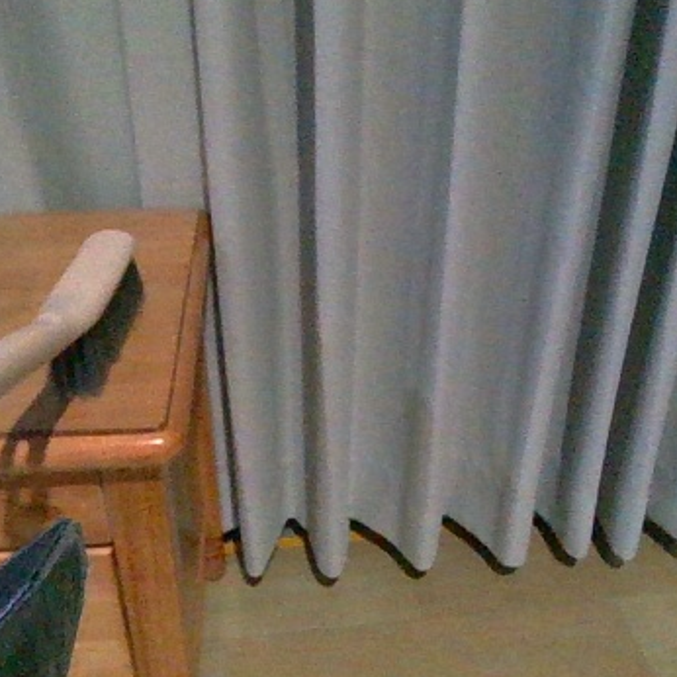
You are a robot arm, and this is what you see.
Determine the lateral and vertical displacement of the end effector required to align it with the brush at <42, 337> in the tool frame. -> Left 17.1 centimeters, down 12.9 centimeters.
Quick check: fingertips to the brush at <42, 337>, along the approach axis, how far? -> About 30.8 centimeters.
